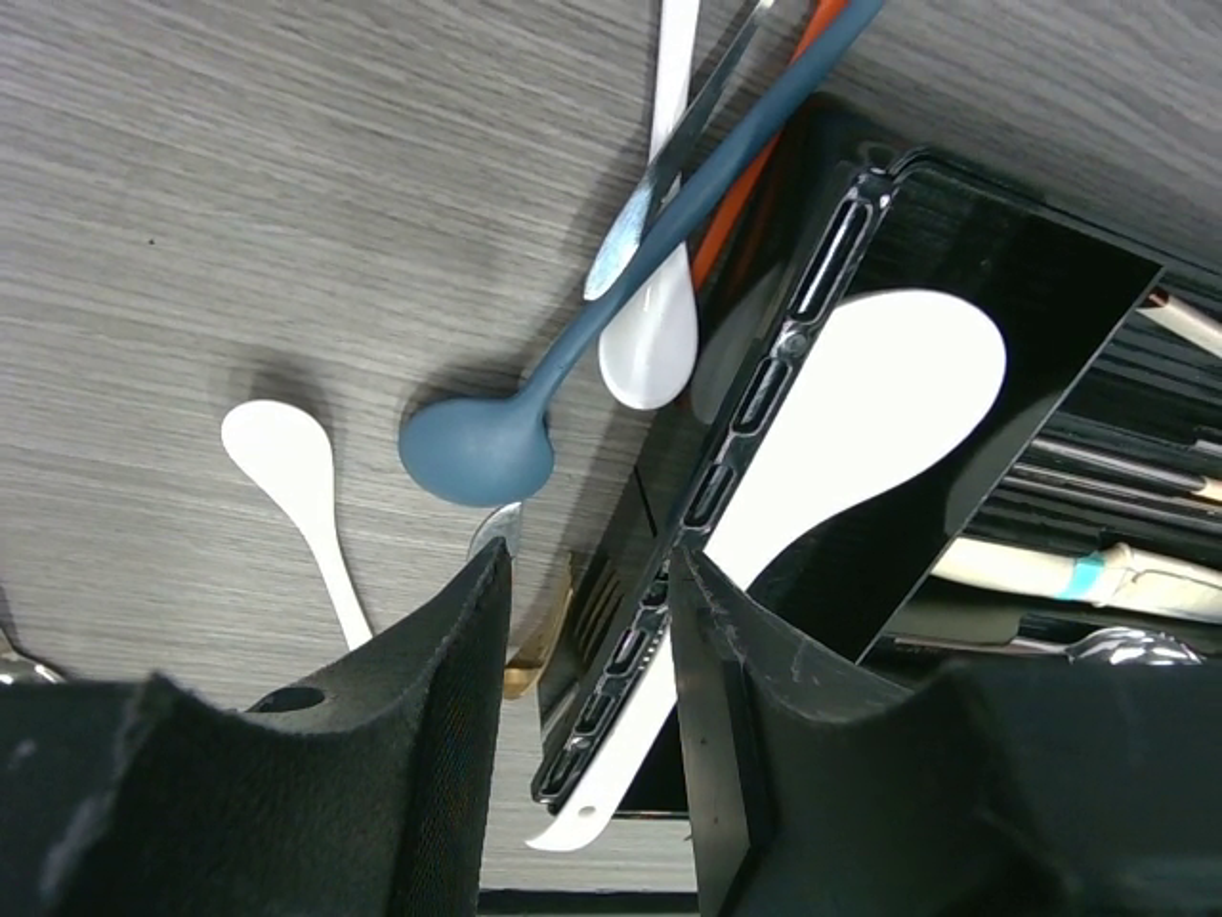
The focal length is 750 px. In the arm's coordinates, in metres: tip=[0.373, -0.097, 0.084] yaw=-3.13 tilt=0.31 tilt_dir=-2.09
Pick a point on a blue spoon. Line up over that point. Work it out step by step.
Blue spoon: at (472, 449)
Where the gripper would land: (556, 384)
Offset right in the image ~ -0.023 m
Offset up in the image ~ -0.011 m
Image right, in the arm's axes = (cos(yaw), sin(yaw)) = (cos(-3.13), sin(-3.13)) = (-1.000, -0.012)
Image up, in the arm's axes = (-sin(yaw), cos(yaw)) = (0.012, -1.000)
Move = offset right * image right + offset up * image up = -0.023 * (-1.000, -0.012) + (-0.011) * (0.012, -1.000) = (0.023, 0.011) m
Target = tip + move = (0.373, -0.097) + (0.023, 0.011) = (0.396, -0.086) m
Distance to move = sqrt(0.023**2 + 0.011**2) = 0.025 m
Lined up before moving (within 0.02 m)? 0.025 >= 0.02, so no
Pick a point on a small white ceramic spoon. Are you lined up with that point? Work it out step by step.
Small white ceramic spoon: at (277, 444)
Where the gripper would land: (556, 384)
Offset right in the image ~ -0.072 m
Offset up in the image ~ -0.005 m
Image right, in the arm's axes = (cos(yaw), sin(yaw)) = (cos(-3.13), sin(-3.13)) = (-1.000, -0.012)
Image up, in the arm's axes = (-sin(yaw), cos(yaw)) = (0.012, -1.000)
Move = offset right * image right + offset up * image up = -0.072 * (-1.000, -0.012) + (-0.005) * (0.012, -1.000) = (0.072, 0.006) m
Target = tip + move = (0.373, -0.097) + (0.072, 0.006) = (0.445, -0.091) m
Distance to move = sqrt(0.072**2 + 0.006**2) = 0.072 m
Lined up (within 0.02 m)? 0.072 >= 0.02, so no
